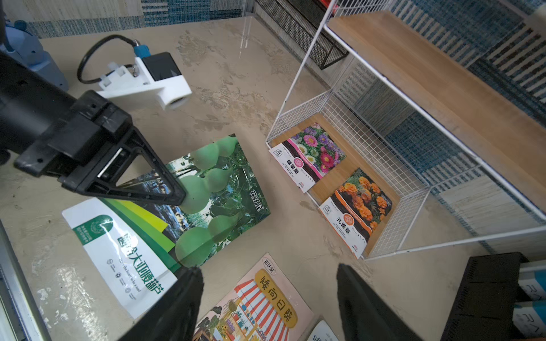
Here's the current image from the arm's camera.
depth of the green gourd seed bag seen at (206,189)
Report lengths in inches. Answer: It's about 8.7 in away.
Okay, the surface at (477,213) versus the shelf seen at (413,74): which one's closer to the camera? Answer: Should be the shelf seen at (413,74).
How far is the surface at (191,228) from me, looking through this camera, in inches? Answer: About 8.2 in.
Which is farther from the spot the photo was taken from, the surface at (318,71) or the surface at (323,309)? Answer: It's the surface at (318,71).
Where along the depth axis is the surface at (111,283), counting from the camera, in inches? Answer: Close to 7.0 in.
Is the surface at (342,278) more remote from the camera than the surface at (488,221)? Answer: No
